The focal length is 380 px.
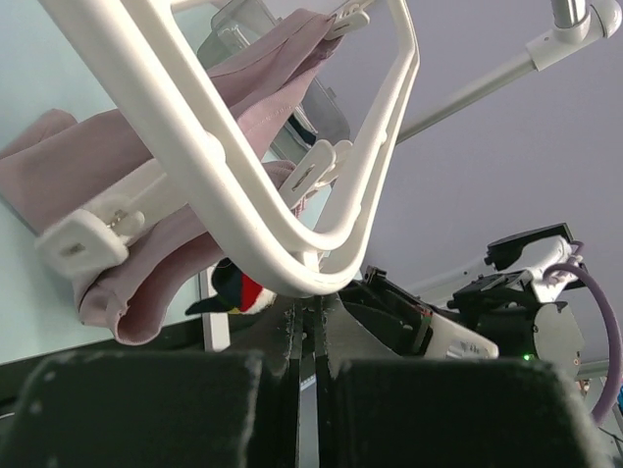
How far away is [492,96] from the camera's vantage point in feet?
2.902

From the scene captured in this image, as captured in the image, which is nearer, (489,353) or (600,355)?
(489,353)

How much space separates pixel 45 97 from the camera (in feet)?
1.534

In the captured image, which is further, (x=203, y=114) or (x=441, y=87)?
(x=441, y=87)

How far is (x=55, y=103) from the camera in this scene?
476 millimetres

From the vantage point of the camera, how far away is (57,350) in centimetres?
38.0

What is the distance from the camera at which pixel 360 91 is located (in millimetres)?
1071

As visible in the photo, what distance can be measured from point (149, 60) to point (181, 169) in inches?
0.90

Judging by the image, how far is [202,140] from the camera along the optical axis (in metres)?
0.084

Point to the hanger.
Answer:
[184,146]

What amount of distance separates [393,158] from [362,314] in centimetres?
79.7

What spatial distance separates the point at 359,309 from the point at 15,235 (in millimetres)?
361

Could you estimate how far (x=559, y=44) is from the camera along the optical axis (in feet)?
1.021

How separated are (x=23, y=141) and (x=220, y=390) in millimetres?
508

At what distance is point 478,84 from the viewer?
0.354m

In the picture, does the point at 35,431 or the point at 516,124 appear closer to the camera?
the point at 35,431

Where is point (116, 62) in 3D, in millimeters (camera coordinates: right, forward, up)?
(-39, 74, 34)

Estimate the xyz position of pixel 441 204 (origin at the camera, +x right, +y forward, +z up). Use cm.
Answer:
(32.4, 94.6, 7.4)
